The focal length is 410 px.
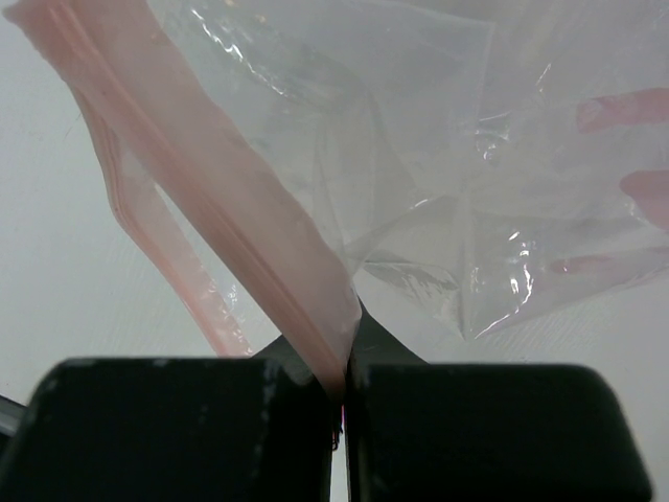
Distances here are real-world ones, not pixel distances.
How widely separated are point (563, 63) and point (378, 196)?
15.4 cm

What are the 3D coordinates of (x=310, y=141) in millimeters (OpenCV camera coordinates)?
(-17, -64, 288)

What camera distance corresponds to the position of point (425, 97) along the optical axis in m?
0.279

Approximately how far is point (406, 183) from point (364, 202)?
3.2 centimetres

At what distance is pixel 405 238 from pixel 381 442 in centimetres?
26.9

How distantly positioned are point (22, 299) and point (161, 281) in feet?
0.388

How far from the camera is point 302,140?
28.8cm

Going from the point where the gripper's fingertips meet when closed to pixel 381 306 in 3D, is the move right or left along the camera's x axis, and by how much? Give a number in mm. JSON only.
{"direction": "right", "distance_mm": 36}

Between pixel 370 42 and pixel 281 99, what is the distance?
0.070 m

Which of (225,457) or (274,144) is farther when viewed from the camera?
(274,144)

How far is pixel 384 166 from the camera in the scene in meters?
0.288

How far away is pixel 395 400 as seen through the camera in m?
0.032

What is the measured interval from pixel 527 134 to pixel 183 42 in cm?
24.2

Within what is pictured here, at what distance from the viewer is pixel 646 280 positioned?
301mm

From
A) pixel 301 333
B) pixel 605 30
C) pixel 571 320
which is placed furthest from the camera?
pixel 571 320

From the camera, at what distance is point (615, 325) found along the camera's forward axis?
31.4 cm

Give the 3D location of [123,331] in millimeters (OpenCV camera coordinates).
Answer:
(-174, 82, 329)

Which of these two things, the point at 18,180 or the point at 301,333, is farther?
the point at 18,180

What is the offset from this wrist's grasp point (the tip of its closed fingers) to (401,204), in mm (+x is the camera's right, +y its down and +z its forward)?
(49, -37, 142)

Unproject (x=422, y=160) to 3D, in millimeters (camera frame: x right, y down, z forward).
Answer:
(61, -50, 286)

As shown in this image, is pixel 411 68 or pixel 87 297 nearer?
pixel 411 68

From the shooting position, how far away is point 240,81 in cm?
27.8

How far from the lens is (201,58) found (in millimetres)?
274

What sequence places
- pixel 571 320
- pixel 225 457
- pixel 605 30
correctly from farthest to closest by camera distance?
pixel 571 320, pixel 605 30, pixel 225 457

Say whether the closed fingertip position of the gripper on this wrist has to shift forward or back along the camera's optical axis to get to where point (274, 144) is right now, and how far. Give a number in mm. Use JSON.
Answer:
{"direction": "forward", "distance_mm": 138}

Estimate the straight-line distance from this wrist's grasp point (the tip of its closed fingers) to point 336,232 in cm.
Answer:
14.8

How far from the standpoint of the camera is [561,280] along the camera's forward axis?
29.8 cm
